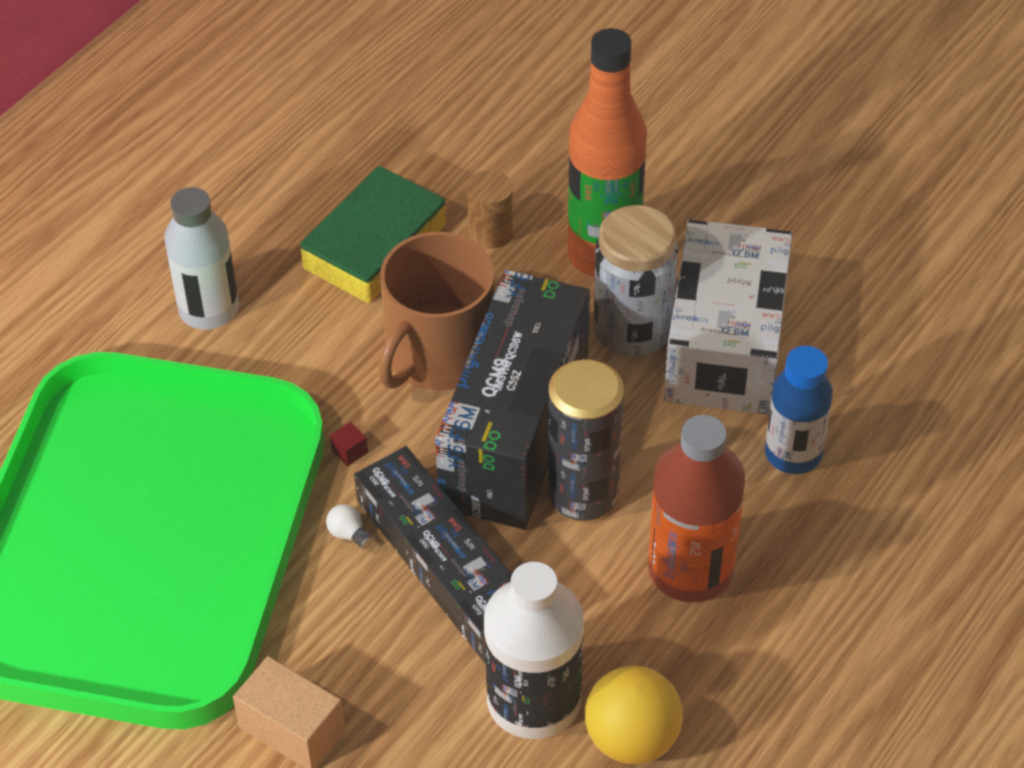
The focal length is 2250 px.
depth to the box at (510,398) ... 5.4 feet.
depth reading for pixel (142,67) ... 6.5 feet.
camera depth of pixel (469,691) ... 5.2 feet.
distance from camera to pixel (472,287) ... 5.8 feet.
